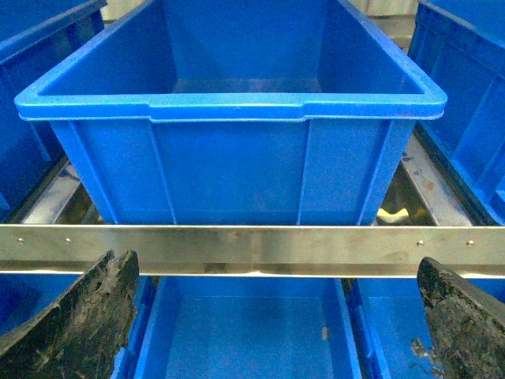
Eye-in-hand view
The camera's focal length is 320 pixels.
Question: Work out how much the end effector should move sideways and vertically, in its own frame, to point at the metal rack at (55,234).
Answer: left 215 millimetres / down 132 millimetres

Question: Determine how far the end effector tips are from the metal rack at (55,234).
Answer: approx 313 millimetres

